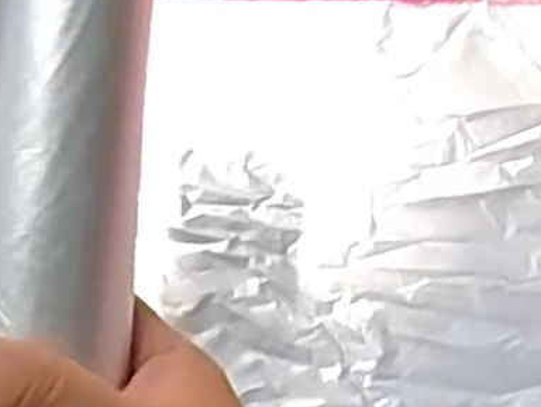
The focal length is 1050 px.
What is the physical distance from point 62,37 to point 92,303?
61 millimetres

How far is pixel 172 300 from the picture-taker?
1.148 feet

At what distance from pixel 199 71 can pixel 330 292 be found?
0.101m

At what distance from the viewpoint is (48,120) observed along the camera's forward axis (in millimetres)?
234

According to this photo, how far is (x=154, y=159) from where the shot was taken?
1.225ft

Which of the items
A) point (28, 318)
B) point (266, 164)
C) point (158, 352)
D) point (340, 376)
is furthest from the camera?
point (266, 164)

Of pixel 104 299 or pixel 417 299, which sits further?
pixel 417 299

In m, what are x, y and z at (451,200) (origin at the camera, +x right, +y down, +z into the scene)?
(0.065, -0.001, 0.377)

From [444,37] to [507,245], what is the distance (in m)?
0.093

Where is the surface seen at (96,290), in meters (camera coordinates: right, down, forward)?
(-0.037, 0.019, 0.230)

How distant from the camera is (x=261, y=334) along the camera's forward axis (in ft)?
1.141

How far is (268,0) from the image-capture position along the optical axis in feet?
1.380

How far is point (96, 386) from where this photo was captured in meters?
0.202

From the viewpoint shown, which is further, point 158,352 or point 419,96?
point 419,96

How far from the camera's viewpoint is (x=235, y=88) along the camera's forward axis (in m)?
0.394

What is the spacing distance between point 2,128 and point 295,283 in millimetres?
145

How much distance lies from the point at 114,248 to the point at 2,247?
1.04 inches

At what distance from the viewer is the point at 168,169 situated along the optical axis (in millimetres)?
373

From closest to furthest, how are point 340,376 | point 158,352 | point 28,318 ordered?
point 28,318
point 158,352
point 340,376

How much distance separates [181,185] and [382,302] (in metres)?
0.081

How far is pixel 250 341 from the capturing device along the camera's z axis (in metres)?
0.346

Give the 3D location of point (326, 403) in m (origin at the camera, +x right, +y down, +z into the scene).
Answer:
(0.018, 0.063, 0.338)

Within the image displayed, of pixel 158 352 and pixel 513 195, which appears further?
pixel 513 195
